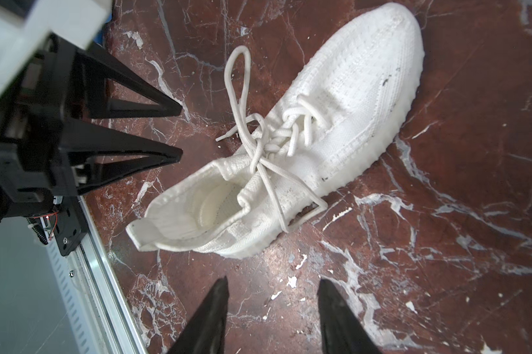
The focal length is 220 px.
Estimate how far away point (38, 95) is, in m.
0.129
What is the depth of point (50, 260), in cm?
38.1
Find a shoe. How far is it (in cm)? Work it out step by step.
Pixel: (329, 128)
Edges: (218, 253), (362, 14)
Size in the image = sqrt((362 - 218)^2 + (253 - 14)^2) = 279 px
True size: about 20.8 cm
Depth = focal length * true size / size in the image = 220 * 20.8 / 279 = 16.4 cm
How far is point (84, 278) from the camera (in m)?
0.338
